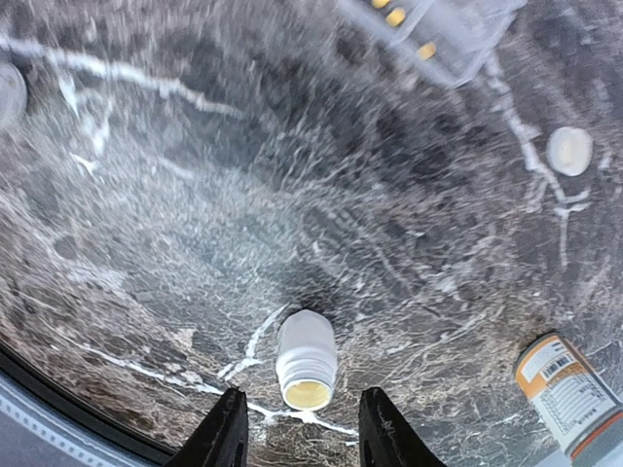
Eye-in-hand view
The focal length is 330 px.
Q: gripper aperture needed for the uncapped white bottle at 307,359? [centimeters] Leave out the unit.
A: 2.8
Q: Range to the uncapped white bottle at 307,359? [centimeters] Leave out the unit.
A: 14.0
